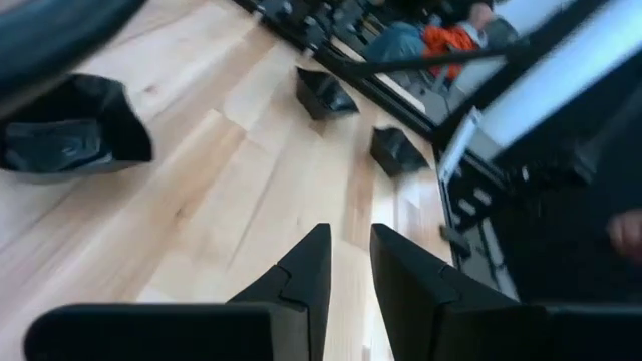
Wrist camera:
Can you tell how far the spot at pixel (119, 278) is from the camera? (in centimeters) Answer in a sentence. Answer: Seen from the camera, the spot at pixel (119, 278) lies at a depth of 20.5 cm.
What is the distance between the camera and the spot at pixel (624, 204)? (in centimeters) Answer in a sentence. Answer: Seen from the camera, the spot at pixel (624, 204) lies at a depth of 184.2 cm.
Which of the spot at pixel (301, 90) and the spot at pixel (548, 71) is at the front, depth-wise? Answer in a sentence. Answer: Of the two, the spot at pixel (301, 90) and the spot at pixel (548, 71), the one nearest the camera is the spot at pixel (301, 90).
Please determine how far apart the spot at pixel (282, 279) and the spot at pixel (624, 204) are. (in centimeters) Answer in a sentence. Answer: Between the spot at pixel (282, 279) and the spot at pixel (624, 204), the distance is 248.5 cm.
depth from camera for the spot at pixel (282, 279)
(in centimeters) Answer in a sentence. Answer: Seen from the camera, the spot at pixel (282, 279) lies at a depth of 6.7 cm.
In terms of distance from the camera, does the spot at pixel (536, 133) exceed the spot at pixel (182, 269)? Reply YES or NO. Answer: YES
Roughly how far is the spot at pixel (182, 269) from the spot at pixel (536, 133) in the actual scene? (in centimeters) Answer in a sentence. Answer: Going straight from the spot at pixel (182, 269) to the spot at pixel (536, 133) covers 308.5 cm.
